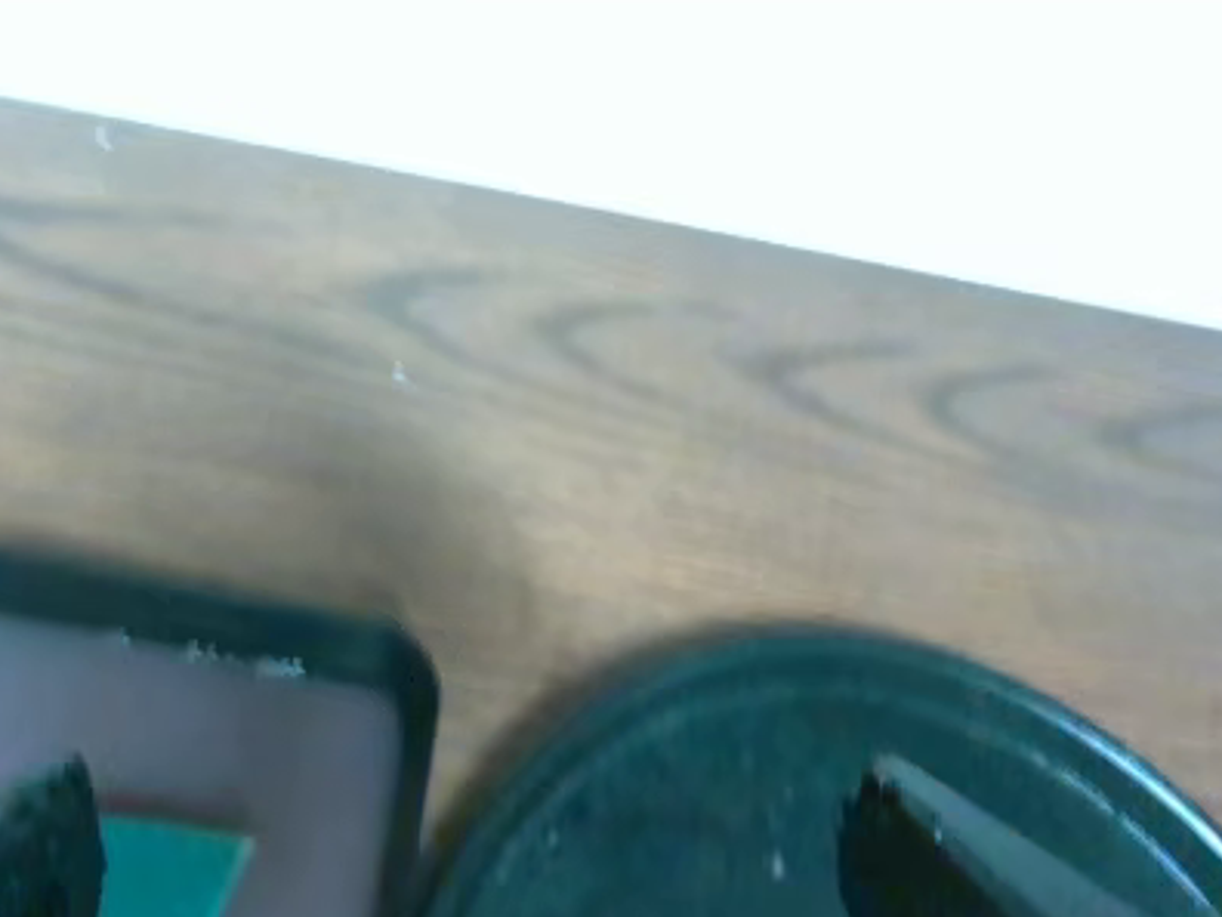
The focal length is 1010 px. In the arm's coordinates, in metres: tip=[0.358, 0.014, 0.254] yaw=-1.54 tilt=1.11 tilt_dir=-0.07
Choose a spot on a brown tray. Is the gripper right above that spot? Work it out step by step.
Brown tray: at (143, 727)
Where the gripper would land: below the image
Error right in the image ≈ -0.065 m
Error up in the image ≈ 0.103 m
Image right, in the arm's axes = (cos(yaw), sin(yaw)) = (cos(-1.54), sin(-1.54)) = (0.031, -1.000)
Image up, in the arm's axes = (-sin(yaw), cos(yaw)) = (1.000, 0.031)
Move = error right · image right + error up · image up = -0.065 · (0.031, -1.000) + 0.103 · (1.000, 0.031) = (0.101, 0.068) m
Target = tip + move = (0.358, 0.014) + (0.101, 0.068) = (0.459, 0.082) m
Length of the move = √(0.101² + 0.068²) = 0.122 m
Lined up (within 0.02 m)? 0.122 ≥ 0.02, so no
